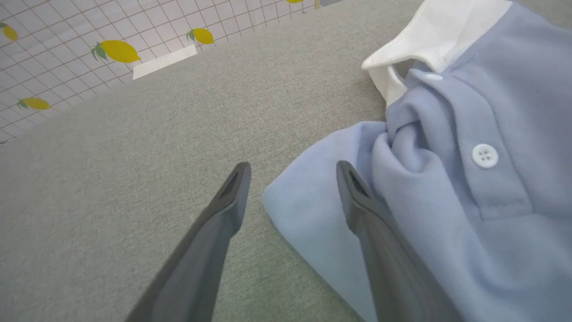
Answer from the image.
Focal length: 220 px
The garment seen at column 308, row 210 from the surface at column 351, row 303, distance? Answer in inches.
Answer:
They're about 2.2in apart.
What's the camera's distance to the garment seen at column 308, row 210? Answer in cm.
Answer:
Around 13.2cm.
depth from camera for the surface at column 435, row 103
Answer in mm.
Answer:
Approximately 122mm.
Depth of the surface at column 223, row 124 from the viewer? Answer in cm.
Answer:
Around 20.1cm.
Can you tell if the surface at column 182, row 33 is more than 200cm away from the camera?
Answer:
nope
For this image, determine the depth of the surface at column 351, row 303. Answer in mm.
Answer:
It's 118mm away.
